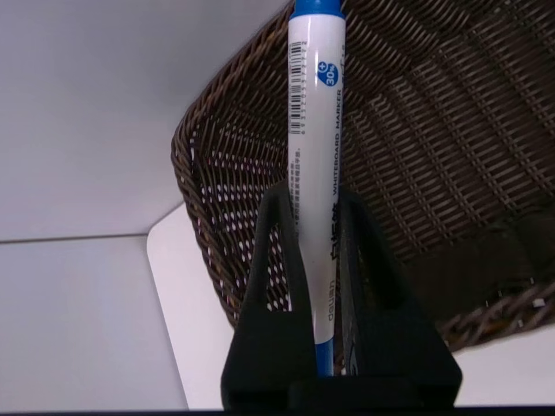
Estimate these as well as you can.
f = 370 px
The camera's distance to the point at (x=402, y=88) is greater than its distance to the white marker at (x=315, y=145) by 16 cm.
Going straight from the point at (x=392, y=80) to the point at (x=332, y=64) covers 19 cm.
In camera coordinates, the point at (x=392, y=80) has a depth of 28 cm.
From where the picture was taken, the point at (x=435, y=290) is about 20 cm away.
Looking at the point at (x=346, y=99) and the point at (x=239, y=304), what sits nearer the lens is the point at (x=239, y=304).
Along the camera's viewing axis, the point at (x=332, y=64) is 11 cm out.
Seen from the camera, the point at (x=58, y=256) lies at a depth of 41 cm.
